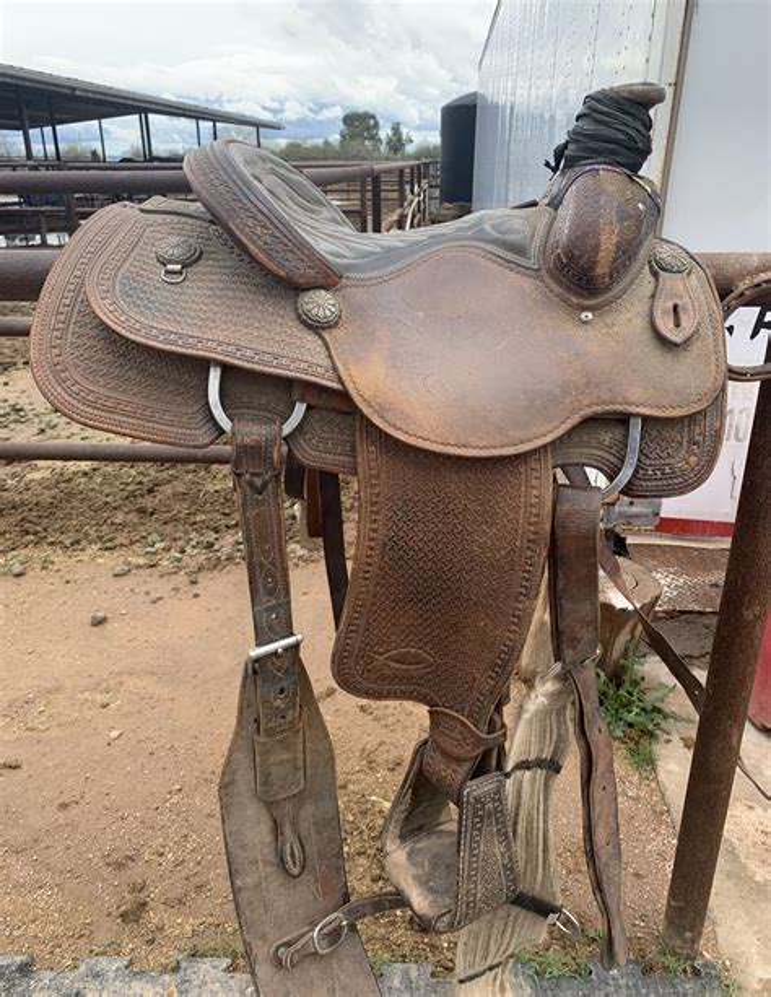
From the viewpoint of this photo, the leather saddle located at (435,491) is 95cm away.
Of pixel (527,734) and pixel (169,373), the one in front from the camera's view is pixel (169,373).
The distance from the camera to the metal d-ring located at (223,415) is 95cm.
The actual distance between the leather saddle located at (435,491) and pixel (220,160) is close to 40cm.
From the viewpoint of this photo, pixel (449,557) is 97cm away.
The straight-line distance between the metal d-ring located at (223,415) and pixel (527,734) is 52cm.
Measured from the camera, pixel (220,160) is 98cm away.
